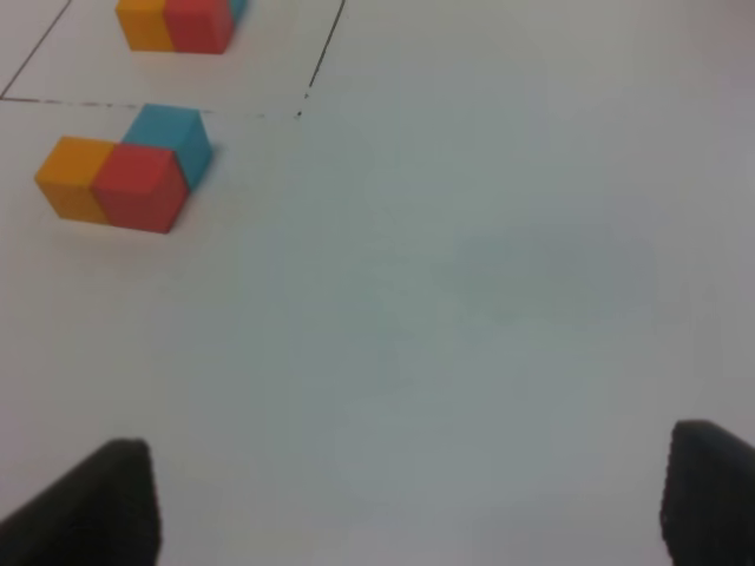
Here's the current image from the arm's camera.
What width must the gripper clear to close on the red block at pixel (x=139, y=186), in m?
0.058 metres
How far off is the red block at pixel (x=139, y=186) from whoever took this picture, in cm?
44.7 centimetres
